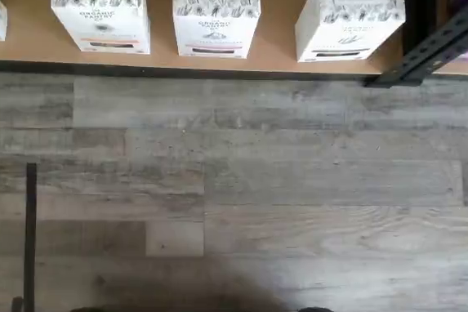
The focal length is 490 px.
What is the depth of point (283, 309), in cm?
90.0
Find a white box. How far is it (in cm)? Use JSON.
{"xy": [216, 4], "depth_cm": 68.7}
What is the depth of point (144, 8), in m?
0.74
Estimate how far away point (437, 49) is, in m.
0.75
